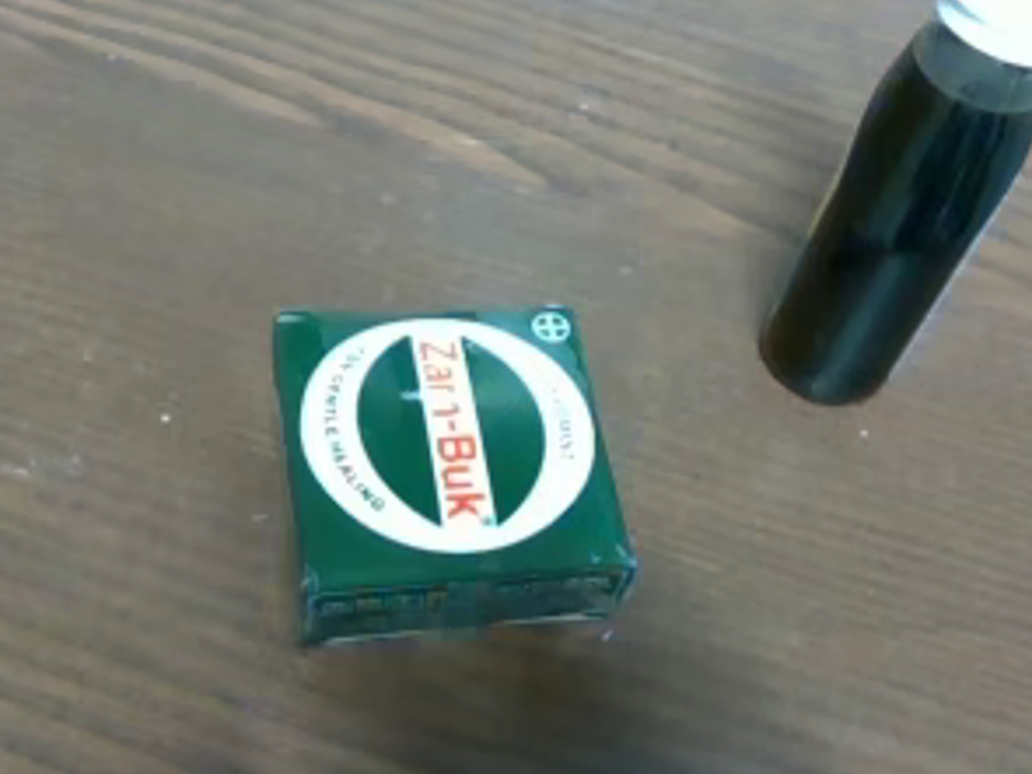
**Planning a pinch grasp on the small green box at (456, 516): how wide is it? A rough figure will do.**
approximately 59 millimetres

**I'd like the distance from the camera to the small green box at (456, 516). A rough figure will do.**
approximately 206 millimetres

